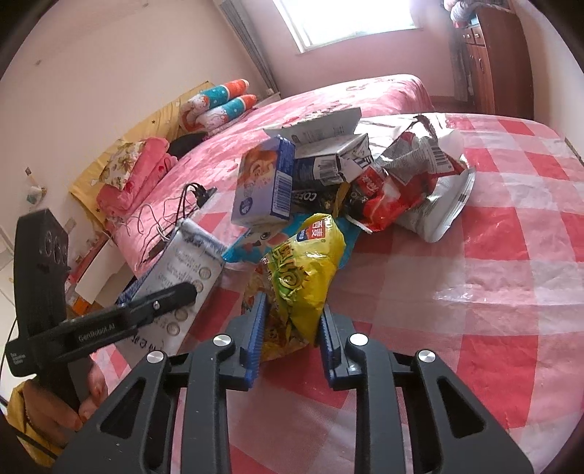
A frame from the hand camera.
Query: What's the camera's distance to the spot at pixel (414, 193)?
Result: about 134mm
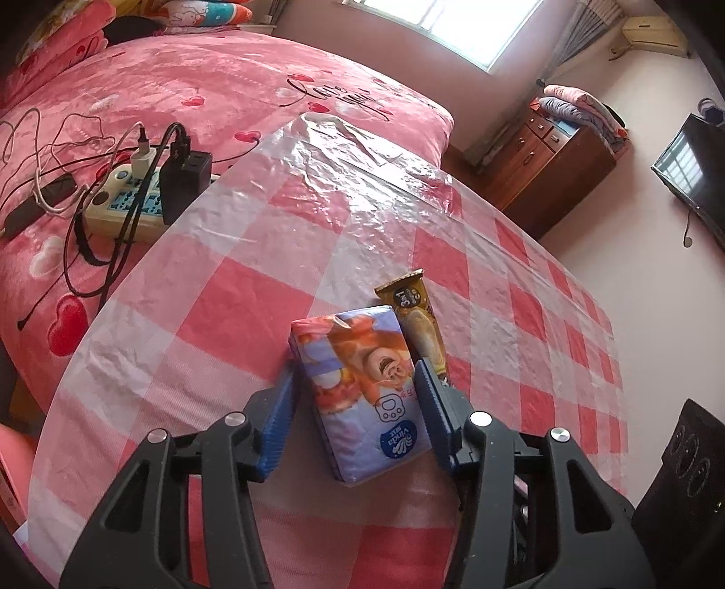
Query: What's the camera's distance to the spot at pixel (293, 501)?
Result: about 94mm
